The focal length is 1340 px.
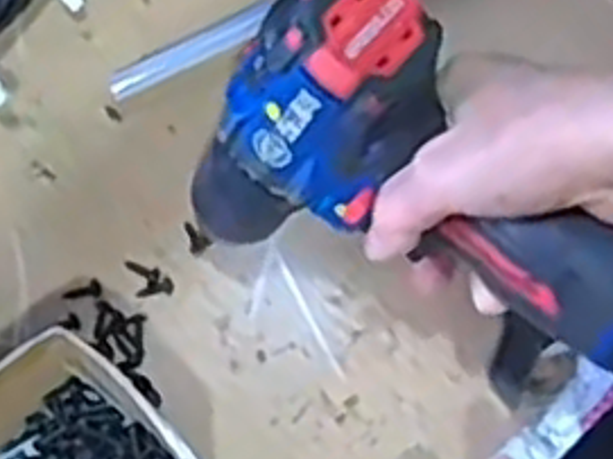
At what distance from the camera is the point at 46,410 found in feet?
1.886

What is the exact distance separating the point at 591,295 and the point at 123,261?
24.3 centimetres

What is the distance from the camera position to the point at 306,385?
59.6 cm

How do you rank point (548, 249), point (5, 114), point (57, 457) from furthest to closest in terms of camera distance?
point (5, 114) > point (57, 457) > point (548, 249)

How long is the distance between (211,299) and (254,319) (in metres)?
0.022

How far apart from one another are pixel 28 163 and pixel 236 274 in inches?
4.49

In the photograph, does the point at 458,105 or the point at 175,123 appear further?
the point at 175,123

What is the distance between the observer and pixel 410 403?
1.954 ft

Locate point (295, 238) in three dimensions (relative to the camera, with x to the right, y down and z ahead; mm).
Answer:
(-5, 4, 620)

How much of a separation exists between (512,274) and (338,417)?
0.152 m

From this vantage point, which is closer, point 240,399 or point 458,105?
point 458,105

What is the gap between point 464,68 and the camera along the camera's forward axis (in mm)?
488

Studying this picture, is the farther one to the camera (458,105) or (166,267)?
(166,267)

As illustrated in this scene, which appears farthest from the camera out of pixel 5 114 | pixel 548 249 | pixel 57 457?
pixel 5 114

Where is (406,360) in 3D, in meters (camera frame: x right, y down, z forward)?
(0.044, 0.059, 0.601)

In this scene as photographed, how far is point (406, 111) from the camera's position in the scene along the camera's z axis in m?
0.469

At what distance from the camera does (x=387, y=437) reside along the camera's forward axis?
23.26 inches

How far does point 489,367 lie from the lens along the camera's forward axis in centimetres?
59.3

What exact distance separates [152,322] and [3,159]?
10.9 centimetres

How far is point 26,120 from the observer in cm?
63.9

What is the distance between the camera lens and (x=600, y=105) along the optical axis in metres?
0.428

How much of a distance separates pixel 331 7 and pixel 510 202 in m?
0.091

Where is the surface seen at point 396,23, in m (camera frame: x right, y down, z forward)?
(0.032, -0.072, 0.472)
